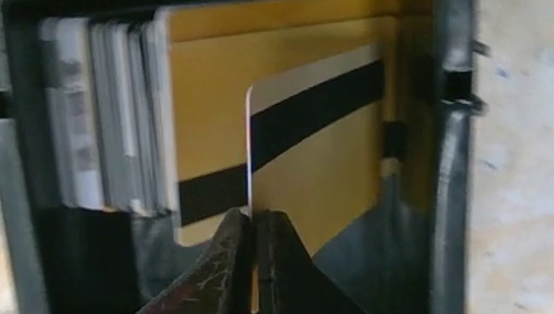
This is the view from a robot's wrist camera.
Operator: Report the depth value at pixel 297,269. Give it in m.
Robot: It's roughly 0.106 m from the lens.
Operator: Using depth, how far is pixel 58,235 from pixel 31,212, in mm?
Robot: It's about 14 mm.
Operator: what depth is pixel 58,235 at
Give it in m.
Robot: Its depth is about 0.184 m.
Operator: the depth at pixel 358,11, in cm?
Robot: Somewhere near 17.9 cm.
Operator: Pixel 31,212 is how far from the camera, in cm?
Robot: Pixel 31,212 sits about 17.2 cm away.
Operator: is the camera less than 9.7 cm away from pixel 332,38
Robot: no
